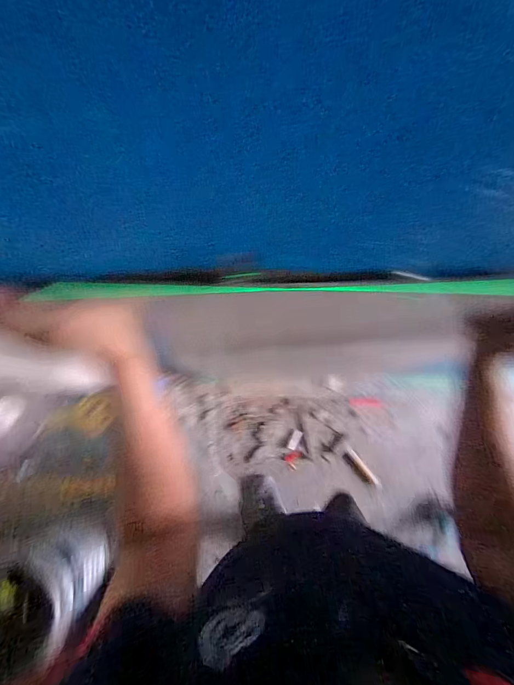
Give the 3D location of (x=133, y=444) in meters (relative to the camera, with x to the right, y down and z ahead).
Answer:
(-0.129, 0.106, 0.335)

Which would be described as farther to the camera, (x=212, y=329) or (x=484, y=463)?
(x=212, y=329)

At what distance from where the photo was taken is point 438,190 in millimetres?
516

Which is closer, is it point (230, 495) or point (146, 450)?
point (146, 450)

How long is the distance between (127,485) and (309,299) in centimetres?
103.0

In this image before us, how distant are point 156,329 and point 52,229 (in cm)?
65.5

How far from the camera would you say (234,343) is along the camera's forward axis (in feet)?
4.29

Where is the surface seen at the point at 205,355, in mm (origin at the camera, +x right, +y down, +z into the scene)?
(-207, 54, 1284)

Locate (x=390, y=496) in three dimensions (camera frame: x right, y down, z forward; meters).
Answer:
(0.507, 0.584, 1.218)

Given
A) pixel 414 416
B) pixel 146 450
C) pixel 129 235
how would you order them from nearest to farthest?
pixel 146 450 < pixel 129 235 < pixel 414 416

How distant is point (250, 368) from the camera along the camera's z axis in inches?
52.07

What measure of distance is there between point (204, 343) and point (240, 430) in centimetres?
38.2

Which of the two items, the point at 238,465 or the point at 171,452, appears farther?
the point at 238,465

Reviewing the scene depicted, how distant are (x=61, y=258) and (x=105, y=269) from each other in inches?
3.19

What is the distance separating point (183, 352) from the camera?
1253 mm

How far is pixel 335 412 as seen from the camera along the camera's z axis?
130.5 centimetres

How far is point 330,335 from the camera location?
1276mm

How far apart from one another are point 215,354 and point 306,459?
558 mm

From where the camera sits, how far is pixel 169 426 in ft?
1.19

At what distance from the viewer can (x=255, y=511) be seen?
1231 millimetres

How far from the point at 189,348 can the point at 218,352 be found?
117 millimetres

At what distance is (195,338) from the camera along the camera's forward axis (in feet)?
4.15

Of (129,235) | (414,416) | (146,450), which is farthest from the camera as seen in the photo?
(414,416)
